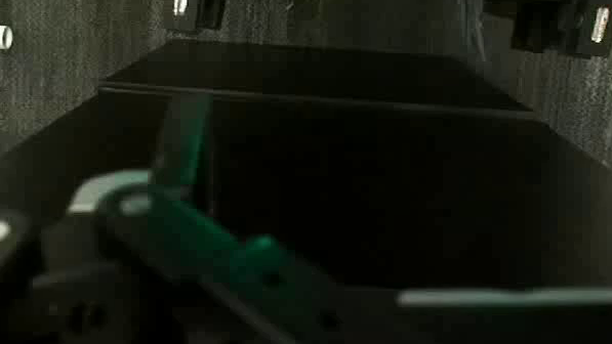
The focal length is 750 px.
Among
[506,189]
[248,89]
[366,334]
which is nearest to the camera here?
[366,334]

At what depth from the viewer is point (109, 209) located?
0.11 m

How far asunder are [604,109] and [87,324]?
1.23m

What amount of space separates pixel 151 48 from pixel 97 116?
1.735ft

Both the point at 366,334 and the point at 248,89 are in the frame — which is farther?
the point at 248,89

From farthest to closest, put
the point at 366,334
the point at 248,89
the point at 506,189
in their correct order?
the point at 248,89, the point at 506,189, the point at 366,334

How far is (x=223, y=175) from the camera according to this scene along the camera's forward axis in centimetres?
56.6

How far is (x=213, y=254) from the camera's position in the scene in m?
0.10

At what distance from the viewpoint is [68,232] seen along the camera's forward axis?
0.379 ft

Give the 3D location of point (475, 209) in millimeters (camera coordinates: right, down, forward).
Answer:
(119, 26, 537)

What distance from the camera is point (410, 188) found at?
57.3 centimetres

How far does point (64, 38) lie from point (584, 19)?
984 millimetres

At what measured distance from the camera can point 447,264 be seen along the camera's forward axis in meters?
0.43

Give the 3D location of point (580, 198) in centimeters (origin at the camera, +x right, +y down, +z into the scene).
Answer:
(21.3, 1.9, 59.0)

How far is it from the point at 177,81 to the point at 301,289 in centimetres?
84.5

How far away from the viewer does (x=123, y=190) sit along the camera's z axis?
11.6 centimetres

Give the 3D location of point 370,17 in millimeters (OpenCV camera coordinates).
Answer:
(108, -258, 1236)

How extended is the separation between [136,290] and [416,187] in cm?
47.3

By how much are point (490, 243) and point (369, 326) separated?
0.41 meters

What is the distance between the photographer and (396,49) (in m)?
1.25

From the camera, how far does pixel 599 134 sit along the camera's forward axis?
1.24 metres
